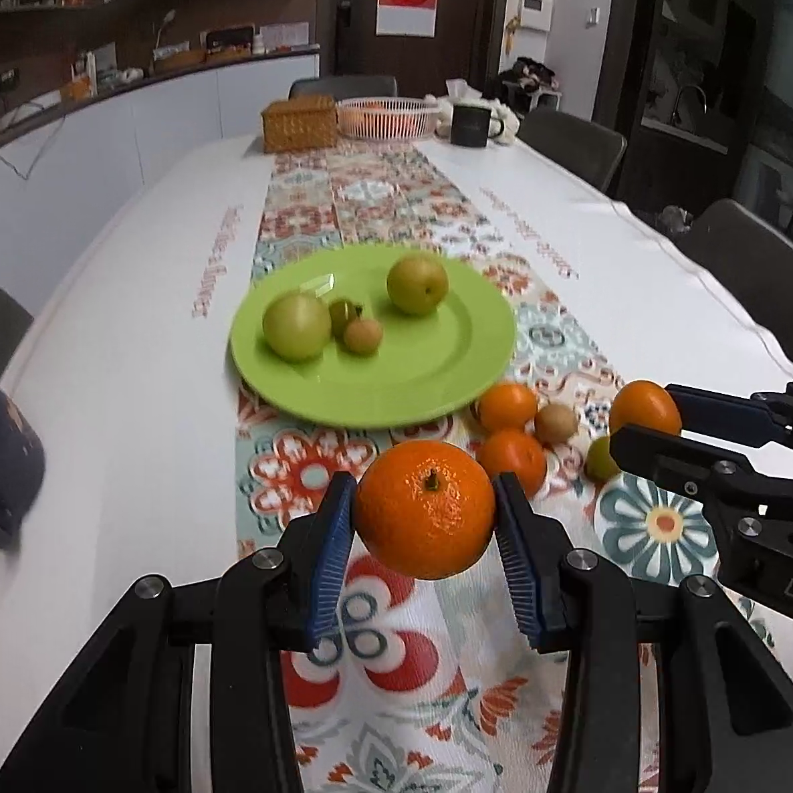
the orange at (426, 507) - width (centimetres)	3.7
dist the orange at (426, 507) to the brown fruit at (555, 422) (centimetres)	16.9
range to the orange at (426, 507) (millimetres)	94
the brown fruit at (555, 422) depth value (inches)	9.6
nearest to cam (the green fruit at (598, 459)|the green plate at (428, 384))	green fruit
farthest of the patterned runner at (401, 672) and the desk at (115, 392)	desk
